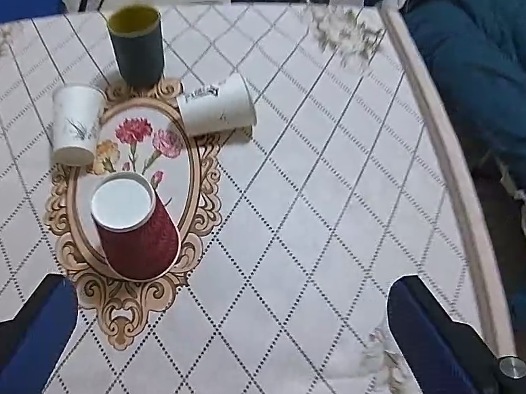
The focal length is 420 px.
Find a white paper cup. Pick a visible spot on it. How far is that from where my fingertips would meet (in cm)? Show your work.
Where the fingertips would meet: pixel (235, 277), depth ≈ 12.9 cm
White paper cup: pixel (209, 109), depth ≈ 53.9 cm
Ahead = object depth - fingertip depth = 53.9 - 12.9 = 41.0 cm
Right of the fingertips ≈ -3.1 cm
Down from the fingertips ≈ -10.6 cm
Straight-line distance = √(ahead² + right² + down²) = √(41.0² + (-3.1)² + (-10.6)²) = 42.5 cm
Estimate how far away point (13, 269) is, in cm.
45.0
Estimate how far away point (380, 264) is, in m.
0.47
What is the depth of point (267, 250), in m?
0.48
